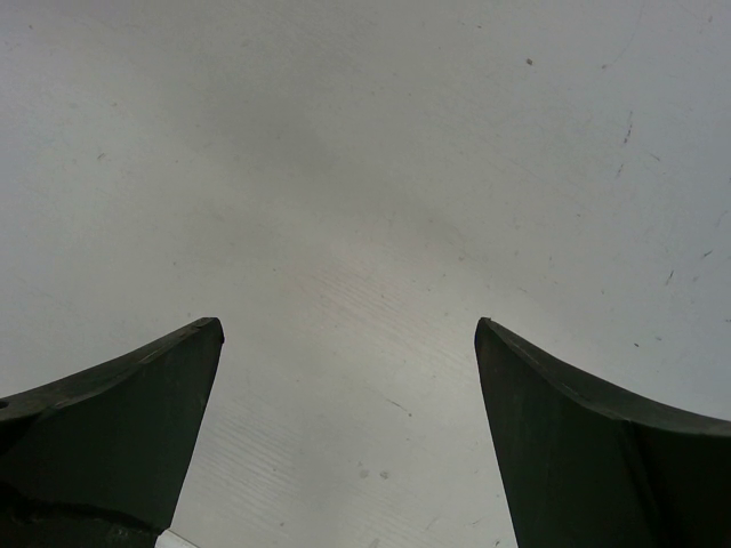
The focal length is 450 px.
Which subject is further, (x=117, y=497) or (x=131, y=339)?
(x=131, y=339)

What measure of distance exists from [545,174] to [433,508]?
11.44 inches

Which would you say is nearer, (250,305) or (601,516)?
(601,516)

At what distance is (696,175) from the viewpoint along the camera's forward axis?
1.333 ft

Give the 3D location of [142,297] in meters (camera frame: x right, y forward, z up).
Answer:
(-0.169, 0.336, -0.012)

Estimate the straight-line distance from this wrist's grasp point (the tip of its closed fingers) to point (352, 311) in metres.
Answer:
0.202

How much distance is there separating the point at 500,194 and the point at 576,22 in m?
0.194

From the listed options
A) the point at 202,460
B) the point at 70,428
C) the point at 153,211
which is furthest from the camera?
the point at 153,211

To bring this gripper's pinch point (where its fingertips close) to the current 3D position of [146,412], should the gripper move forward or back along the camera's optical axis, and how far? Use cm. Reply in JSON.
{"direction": "back", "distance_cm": 4.9}

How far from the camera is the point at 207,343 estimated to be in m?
0.139

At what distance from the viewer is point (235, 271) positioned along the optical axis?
347mm

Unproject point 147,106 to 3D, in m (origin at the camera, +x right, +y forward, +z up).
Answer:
(-0.177, 0.361, 0.142)

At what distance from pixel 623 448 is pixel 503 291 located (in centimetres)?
31.1

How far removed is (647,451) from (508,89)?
0.400 metres

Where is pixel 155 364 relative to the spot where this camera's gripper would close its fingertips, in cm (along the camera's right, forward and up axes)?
(-4.3, -4.5, -0.3)

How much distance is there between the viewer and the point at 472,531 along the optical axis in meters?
0.334

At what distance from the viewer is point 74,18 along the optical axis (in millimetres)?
366

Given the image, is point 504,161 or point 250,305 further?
point 504,161

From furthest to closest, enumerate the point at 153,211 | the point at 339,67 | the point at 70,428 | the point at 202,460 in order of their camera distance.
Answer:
the point at 339,67, the point at 153,211, the point at 202,460, the point at 70,428

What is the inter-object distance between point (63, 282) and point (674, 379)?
49.4 cm

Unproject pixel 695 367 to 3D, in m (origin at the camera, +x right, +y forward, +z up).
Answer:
(0.280, 0.376, -0.073)

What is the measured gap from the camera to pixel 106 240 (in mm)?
340

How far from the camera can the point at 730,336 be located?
384 mm

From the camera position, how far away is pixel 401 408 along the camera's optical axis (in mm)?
344

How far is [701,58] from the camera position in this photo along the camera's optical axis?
1.404 ft

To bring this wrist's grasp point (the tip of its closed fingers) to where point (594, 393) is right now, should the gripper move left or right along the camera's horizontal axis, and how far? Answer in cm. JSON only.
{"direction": "right", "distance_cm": 5.1}

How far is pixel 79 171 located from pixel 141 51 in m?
0.113
